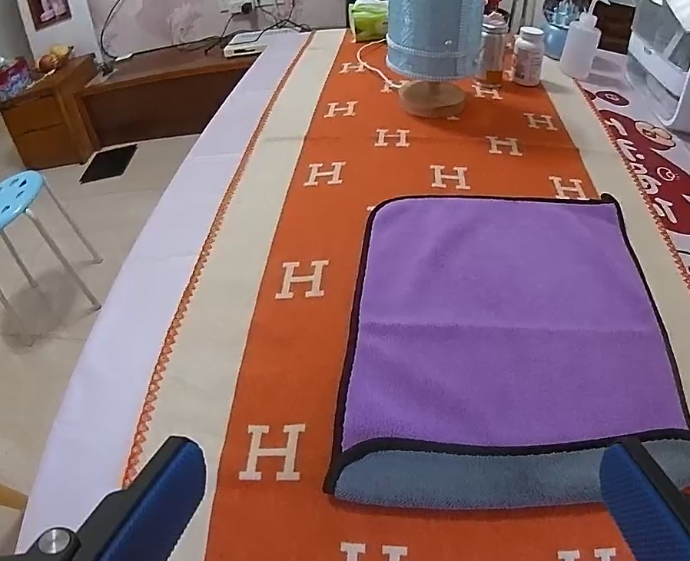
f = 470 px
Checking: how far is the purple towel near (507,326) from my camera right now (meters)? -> 0.388 meters
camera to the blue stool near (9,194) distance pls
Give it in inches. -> 47.5 inches
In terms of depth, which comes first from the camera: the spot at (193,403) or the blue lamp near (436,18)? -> the spot at (193,403)
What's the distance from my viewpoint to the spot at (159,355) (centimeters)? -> 40.4 centimeters
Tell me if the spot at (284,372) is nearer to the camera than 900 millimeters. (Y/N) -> Y
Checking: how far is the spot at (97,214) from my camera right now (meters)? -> 1.847 meters
